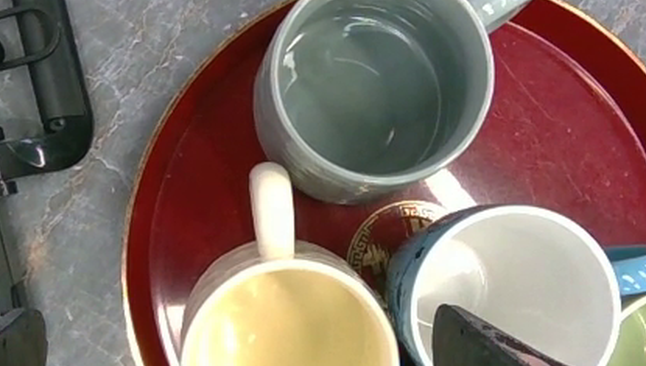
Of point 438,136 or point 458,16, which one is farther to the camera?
point 438,136

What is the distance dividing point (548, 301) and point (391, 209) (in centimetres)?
10.0

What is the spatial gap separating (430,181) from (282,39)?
0.13 m

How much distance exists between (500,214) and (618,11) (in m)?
0.18

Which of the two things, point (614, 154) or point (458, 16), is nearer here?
point (458, 16)

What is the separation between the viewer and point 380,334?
0.28 metres

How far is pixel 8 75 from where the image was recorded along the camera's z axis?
339 mm

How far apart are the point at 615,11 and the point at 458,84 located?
129mm

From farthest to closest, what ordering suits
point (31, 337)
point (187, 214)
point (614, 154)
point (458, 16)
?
1. point (614, 154)
2. point (187, 214)
3. point (458, 16)
4. point (31, 337)

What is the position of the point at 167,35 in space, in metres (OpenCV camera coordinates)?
(-0.084, -0.079, 0.359)

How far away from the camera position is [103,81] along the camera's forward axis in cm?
35.4

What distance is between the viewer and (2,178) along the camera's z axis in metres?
0.30

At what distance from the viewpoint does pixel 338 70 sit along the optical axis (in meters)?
0.36

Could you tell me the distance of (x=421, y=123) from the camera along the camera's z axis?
355 mm

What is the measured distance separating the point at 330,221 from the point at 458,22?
0.12 m

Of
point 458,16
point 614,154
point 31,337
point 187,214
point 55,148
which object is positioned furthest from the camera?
point 614,154

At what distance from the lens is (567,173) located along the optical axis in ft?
1.25

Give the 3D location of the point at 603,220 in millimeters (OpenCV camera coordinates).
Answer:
(149, 21, 381)

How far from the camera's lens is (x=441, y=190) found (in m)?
0.37

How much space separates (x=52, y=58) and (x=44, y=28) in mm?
15

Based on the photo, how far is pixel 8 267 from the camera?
0.32 m

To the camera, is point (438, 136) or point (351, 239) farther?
point (351, 239)

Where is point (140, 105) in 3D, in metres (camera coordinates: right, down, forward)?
(-0.098, -0.041, 0.356)
